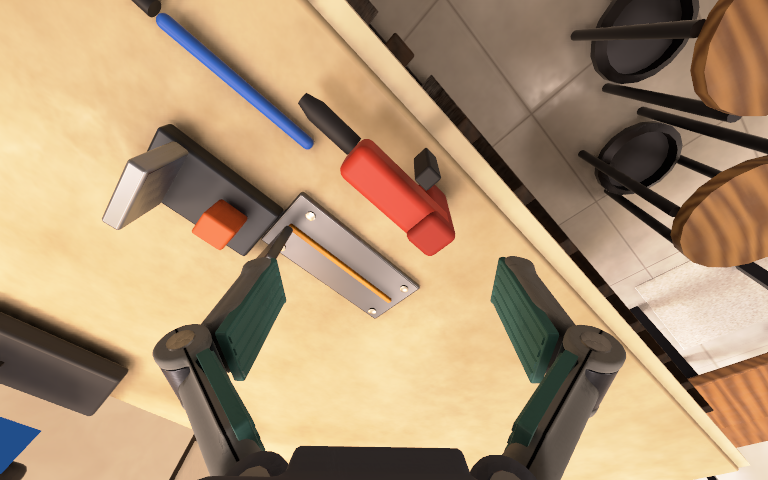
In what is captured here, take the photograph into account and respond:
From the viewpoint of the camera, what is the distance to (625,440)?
847 millimetres

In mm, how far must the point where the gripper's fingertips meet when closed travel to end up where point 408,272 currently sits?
426

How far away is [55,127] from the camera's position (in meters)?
0.446

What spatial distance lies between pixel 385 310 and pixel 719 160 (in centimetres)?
179.4

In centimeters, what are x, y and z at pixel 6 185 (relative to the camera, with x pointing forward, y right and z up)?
(50.8, -65.0, 9.4)

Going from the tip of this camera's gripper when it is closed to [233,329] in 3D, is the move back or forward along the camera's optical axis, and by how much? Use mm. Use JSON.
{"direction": "back", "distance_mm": 39}

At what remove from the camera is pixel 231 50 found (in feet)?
1.232

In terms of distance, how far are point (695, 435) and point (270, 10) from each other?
1.356 m

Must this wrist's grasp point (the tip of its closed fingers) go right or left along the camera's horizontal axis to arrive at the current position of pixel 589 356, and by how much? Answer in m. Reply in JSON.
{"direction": "right", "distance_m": 0.055}

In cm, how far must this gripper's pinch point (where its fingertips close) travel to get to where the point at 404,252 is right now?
39.8

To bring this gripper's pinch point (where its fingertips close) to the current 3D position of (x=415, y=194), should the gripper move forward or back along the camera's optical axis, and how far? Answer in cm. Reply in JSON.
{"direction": "forward", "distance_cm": 22.0}

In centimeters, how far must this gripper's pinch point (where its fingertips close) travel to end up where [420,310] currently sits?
49.8

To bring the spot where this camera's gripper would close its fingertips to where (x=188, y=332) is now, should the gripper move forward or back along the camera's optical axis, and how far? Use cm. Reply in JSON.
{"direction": "back", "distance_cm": 4.4}

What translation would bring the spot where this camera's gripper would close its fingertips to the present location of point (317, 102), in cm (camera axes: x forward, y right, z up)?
(20.5, -7.8, 17.6)

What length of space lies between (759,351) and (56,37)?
140.85 inches

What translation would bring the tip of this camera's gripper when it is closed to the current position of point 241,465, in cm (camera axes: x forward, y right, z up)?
(-7.5, -3.0, -2.8)

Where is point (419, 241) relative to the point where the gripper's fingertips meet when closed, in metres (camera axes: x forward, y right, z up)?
(0.238, 0.044, 0.016)

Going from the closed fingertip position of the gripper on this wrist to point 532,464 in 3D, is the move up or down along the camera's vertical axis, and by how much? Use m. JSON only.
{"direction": "down", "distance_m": 0.032}

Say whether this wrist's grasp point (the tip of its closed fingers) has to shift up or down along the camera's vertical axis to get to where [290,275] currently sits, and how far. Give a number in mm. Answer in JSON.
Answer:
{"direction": "down", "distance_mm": 52}

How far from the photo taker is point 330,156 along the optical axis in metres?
0.443
